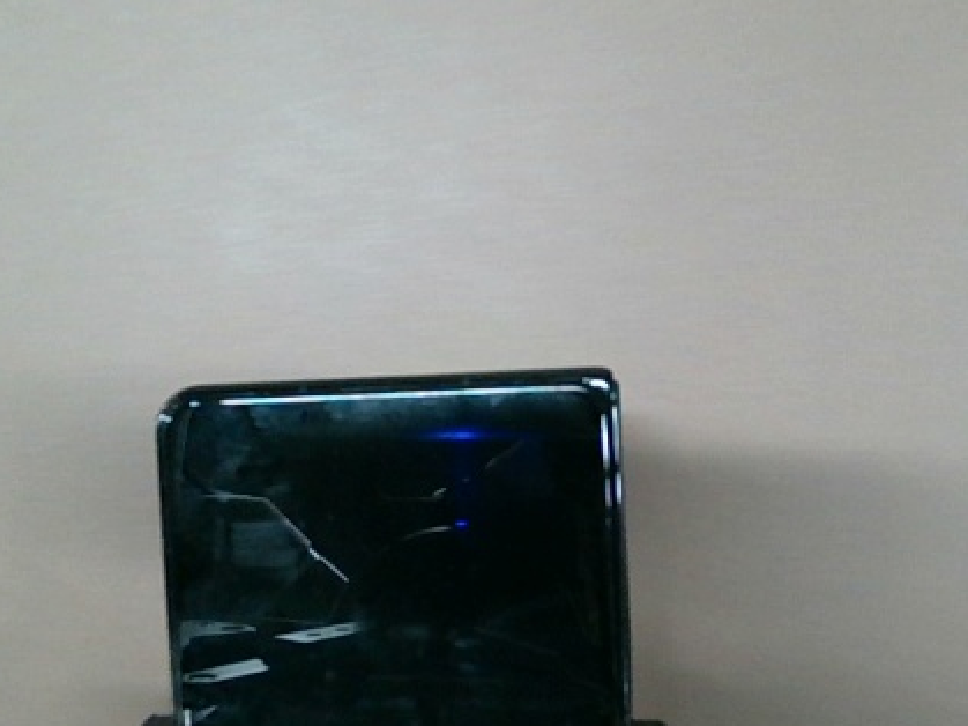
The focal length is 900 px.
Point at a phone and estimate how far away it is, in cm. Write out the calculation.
Position in the image: (396, 549)
Edges: (175, 680), (627, 662)
Size in the image = √((627 - 175)² + (680 - 662)²) = 452 px
Actual size ≈ 6.8 cm
Distance from the camera = focal length × actual size / size in the image = 900 × 6.8 / 452 = 13.5 cm
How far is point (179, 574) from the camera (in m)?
0.136
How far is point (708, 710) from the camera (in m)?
0.208
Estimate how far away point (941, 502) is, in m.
0.202
